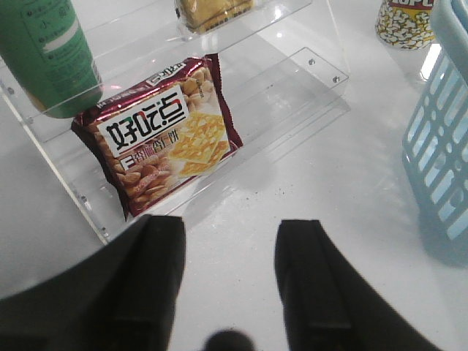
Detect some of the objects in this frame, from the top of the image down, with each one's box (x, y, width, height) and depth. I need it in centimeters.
- green cylindrical canister: [0, 0, 102, 118]; 26.6 cm
- blue plastic basket: [403, 0, 65, 252]; 34.6 cm
- patterned food can: [376, 0, 59, 50]; 50.7 cm
- clear acrylic rack: [0, 0, 348, 242]; 49.1 cm
- brown snack packet: [72, 54, 170, 164]; 32.7 cm

